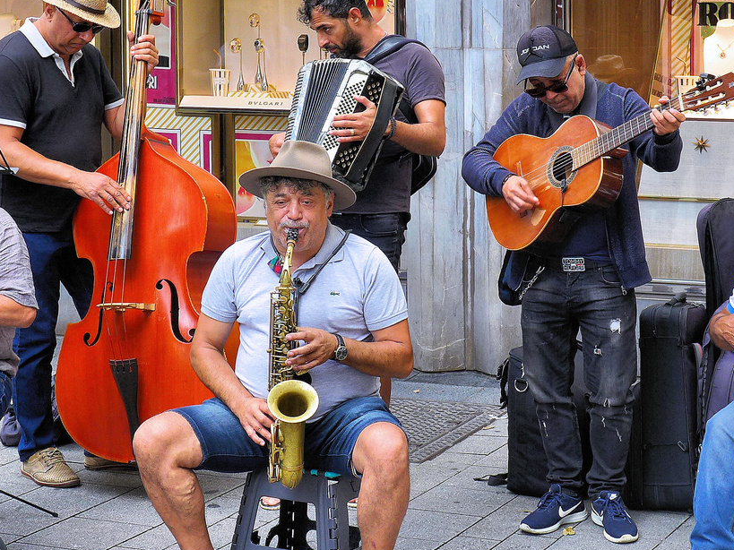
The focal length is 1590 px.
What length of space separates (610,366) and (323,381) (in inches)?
47.1

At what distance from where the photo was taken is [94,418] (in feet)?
19.0

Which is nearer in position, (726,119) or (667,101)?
(667,101)

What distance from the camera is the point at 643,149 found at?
5270 mm

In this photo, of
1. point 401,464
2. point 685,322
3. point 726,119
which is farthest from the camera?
point 726,119

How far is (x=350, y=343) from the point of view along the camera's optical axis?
460cm

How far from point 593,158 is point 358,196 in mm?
949

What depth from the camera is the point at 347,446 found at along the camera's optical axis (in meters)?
4.58

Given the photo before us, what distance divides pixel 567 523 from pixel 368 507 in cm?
128

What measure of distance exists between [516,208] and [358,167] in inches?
21.7

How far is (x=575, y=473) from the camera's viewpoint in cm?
558

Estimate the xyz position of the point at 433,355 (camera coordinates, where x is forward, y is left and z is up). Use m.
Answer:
(7.96, -0.33, -0.40)

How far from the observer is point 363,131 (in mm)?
5258

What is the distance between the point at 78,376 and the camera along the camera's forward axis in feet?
19.0

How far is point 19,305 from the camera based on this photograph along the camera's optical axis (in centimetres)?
504

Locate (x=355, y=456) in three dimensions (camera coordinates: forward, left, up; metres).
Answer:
(4.54, 0.03, -0.52)

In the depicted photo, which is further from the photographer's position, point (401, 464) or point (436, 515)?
point (436, 515)

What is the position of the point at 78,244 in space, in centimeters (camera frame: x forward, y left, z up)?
(586, 106, 11)

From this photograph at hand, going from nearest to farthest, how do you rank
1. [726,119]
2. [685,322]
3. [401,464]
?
1. [401,464]
2. [685,322]
3. [726,119]

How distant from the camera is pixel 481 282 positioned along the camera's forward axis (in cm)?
788

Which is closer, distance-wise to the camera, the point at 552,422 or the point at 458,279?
the point at 552,422

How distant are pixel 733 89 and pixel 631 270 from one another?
0.74 m

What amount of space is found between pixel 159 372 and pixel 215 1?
3.72m
